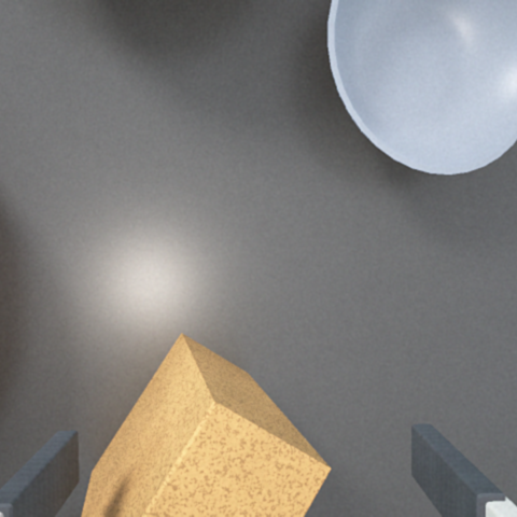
The bowl located at x=437, y=77 vs. the box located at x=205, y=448 — which is nearer the gripper? Return JSON. -> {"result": "box"}
For alignment with pixel x=172, y=210, is a rightward move of the end effector required? Return JSON. -> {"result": false}
Is my end effector aligned on pixel x=164, y=347 inside 0.021 m? Return JSON. -> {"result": false}
Forward distance along the approach axis, fingertips to pixel x=172, y=210, in metres? Return JSON. -> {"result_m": 0.076}
camera to pixel x=164, y=347 distance pls
Measure in metres. Return JSON. -> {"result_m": 0.198}
